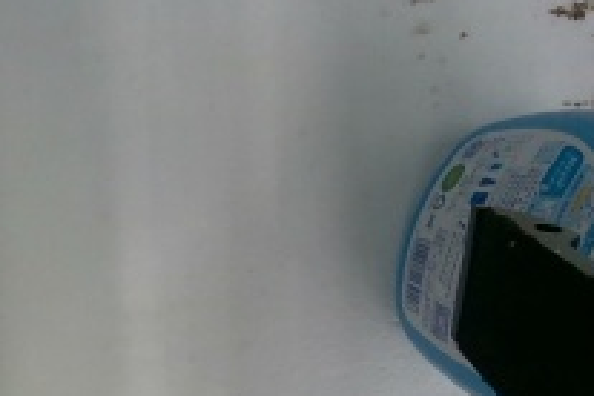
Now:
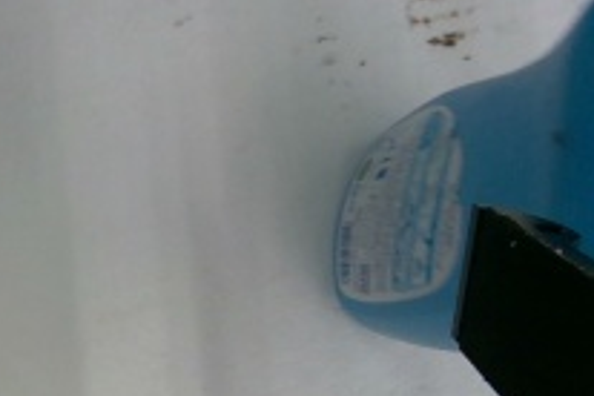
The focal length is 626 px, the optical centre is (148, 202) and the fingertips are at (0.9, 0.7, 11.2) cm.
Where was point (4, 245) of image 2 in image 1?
[21, 227]
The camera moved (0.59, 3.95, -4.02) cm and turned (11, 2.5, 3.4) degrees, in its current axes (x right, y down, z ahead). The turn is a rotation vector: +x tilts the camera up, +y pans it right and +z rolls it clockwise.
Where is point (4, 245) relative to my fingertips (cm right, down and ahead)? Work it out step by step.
In image 1: (21, 227)
Lens distortion: small
Corrected for the turn = (21, 227) rotated by (-11, -2.5, -3.4) degrees = (-6, 359)
Disparity in y = 359 - 245 = 114 px
Pixels from centre = 359 - 202 = 157 px
Depth = (focal length × move down - pixels from centre × move ahead) / disparity = (626 × 3.95 - 157 × (-4.02)) / 114 = (2472.7 - (-631.14)) / 114 = 3103.84 / 114 = 27.2 cm
Right of the camera = (x - centre x) × depth / focal length = (4 - 148) × 27.2 / 626 = -6.3 cm
Down from the camera = (y - centre y) × depth / focal length = (245 - 202) × 27.2 / 626 = 1.9 cm
Offset = (right, down, depth) - fingertips = (-6.3, 1.9, 27.2) - (0.9, 0.7, 11.2) = (-7.2, 1.2, 16.0) cm
Between the fingers? no
